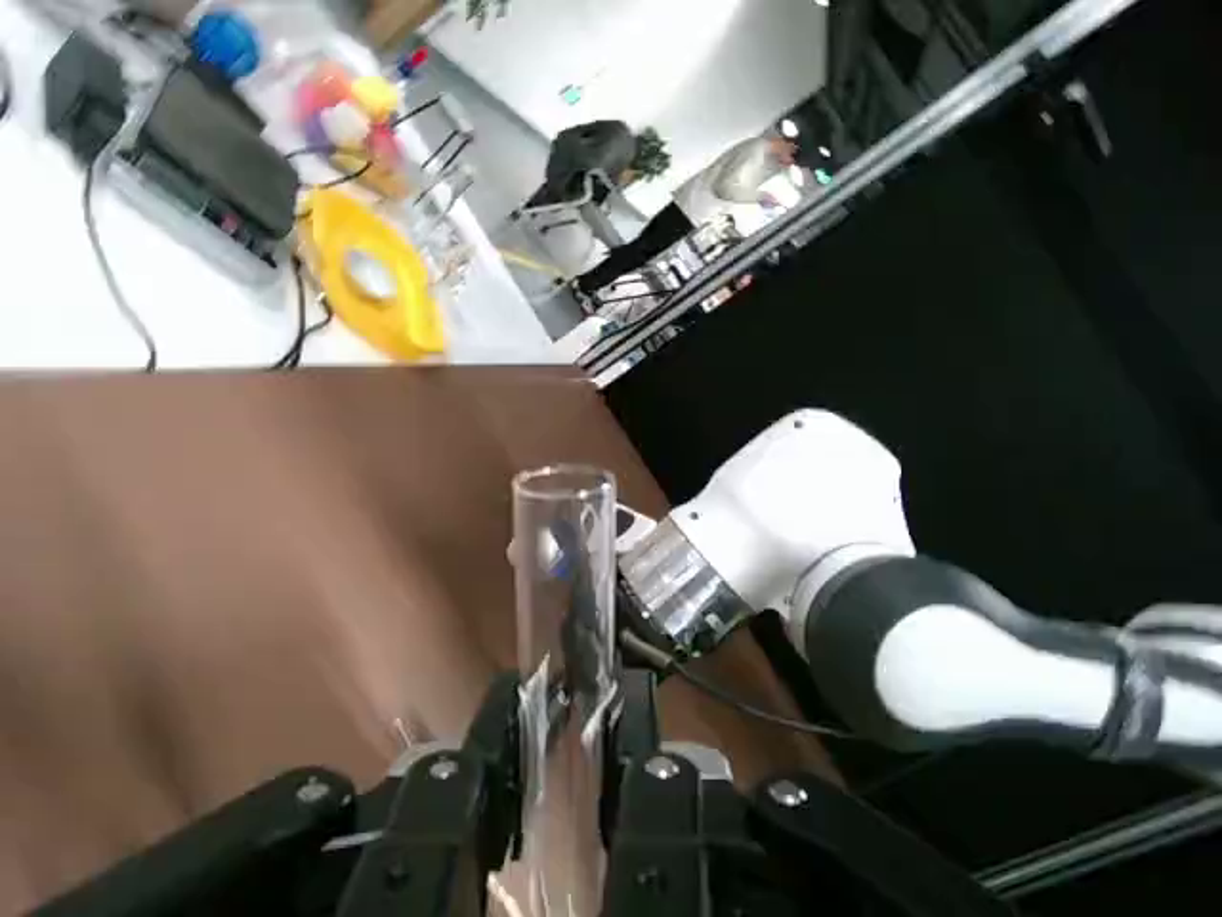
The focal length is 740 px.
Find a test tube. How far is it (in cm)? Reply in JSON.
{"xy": [562, 501], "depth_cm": 13.0}
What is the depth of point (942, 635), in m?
0.406
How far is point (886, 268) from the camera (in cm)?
120.4
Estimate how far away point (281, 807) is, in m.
0.099
